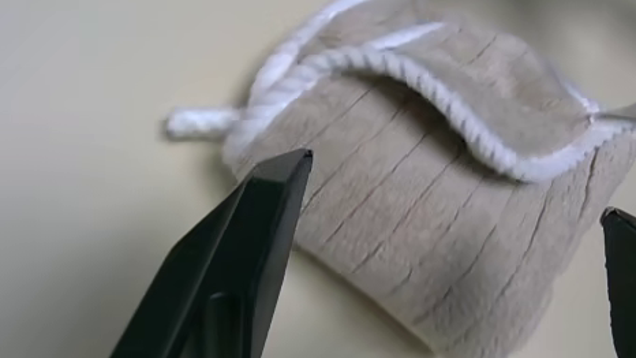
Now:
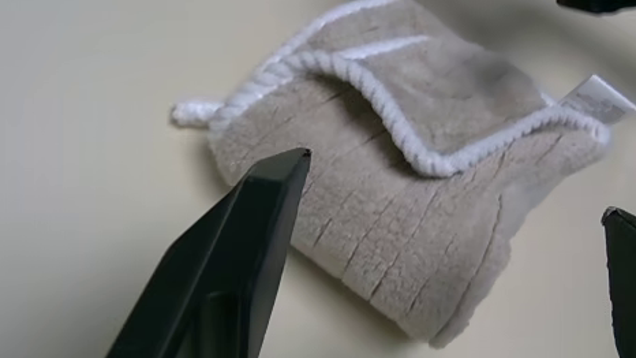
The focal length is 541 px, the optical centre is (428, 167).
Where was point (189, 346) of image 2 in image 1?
on the gripper
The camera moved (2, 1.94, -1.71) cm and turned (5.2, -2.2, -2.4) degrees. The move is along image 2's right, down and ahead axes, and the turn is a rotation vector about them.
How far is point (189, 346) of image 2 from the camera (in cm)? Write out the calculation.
Same point in image 1: it moves with the camera, so can't triangulate
Estimated depth ≈ 6.8 cm
